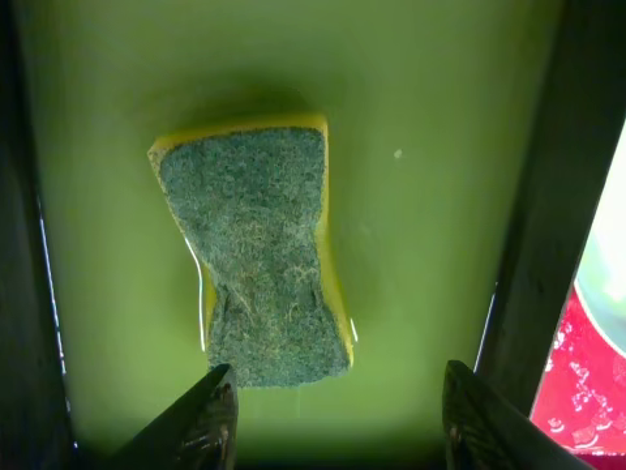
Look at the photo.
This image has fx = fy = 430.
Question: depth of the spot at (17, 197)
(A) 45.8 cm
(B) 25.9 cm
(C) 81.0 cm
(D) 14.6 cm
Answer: D

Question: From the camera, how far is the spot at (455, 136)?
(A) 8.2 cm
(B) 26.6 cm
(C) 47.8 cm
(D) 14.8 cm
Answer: D

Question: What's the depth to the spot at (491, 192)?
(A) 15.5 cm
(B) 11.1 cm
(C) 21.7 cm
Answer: A

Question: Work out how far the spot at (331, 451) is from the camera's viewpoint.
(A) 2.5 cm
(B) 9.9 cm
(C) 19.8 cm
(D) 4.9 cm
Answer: C

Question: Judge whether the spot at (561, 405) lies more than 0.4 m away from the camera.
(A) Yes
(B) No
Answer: B

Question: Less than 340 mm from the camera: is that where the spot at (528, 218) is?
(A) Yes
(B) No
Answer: A

